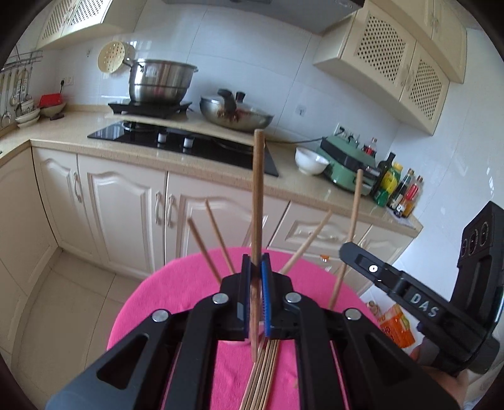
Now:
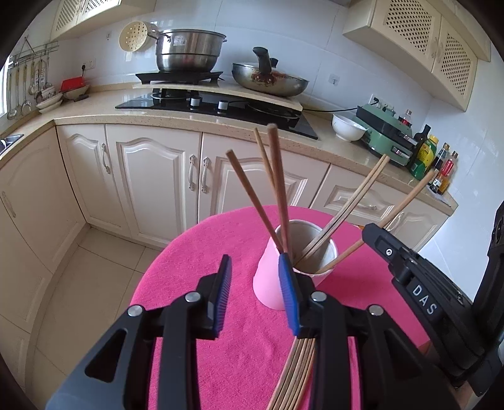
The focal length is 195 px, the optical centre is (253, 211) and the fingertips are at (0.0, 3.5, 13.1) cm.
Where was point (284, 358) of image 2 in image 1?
[244, 385]
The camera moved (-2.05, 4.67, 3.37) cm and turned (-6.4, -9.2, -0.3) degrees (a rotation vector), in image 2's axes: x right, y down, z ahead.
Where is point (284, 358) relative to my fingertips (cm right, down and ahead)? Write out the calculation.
Match in image 1: (244, 385)
Lens distortion: too large to triangulate
Estimated depth: about 19.6 cm
Right of the camera: about 4.0 cm
Down from the camera: about 18.9 cm
Offset = (right, down, depth) - fingertips = (4.0, 18.9, 19.6) - (0.0, 3.5, 13.1) = (4.0, 15.4, 6.5) cm
Between the fingers? no
